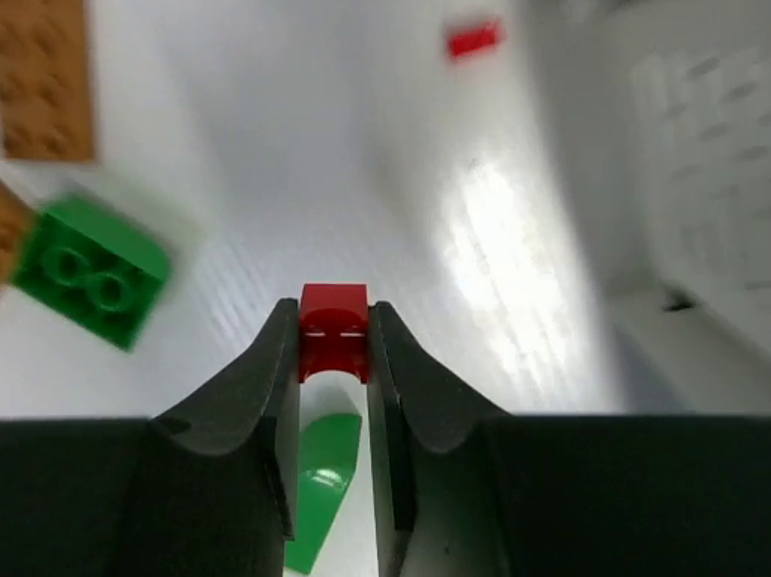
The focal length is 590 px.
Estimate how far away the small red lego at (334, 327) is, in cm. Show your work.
Real size: about 2.0 cm
Endpoints: (334, 284), (334, 370)
Size in pixels = 370 - 284 = 86 px
Distance from the camera = focal length * real size / size in pixels = 590 * 2.0 / 86 = 13.7 cm
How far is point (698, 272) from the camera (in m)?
0.14
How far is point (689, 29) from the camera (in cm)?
15.4
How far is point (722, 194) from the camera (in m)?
0.14
